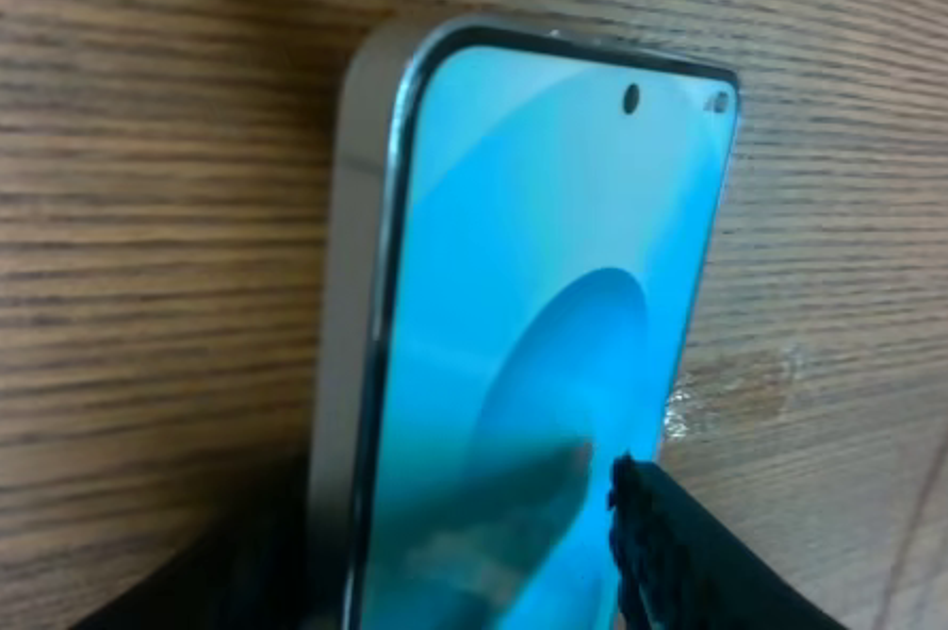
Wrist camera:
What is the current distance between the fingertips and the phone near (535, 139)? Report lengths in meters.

0.051 meters

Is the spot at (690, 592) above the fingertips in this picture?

no

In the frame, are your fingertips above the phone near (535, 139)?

no

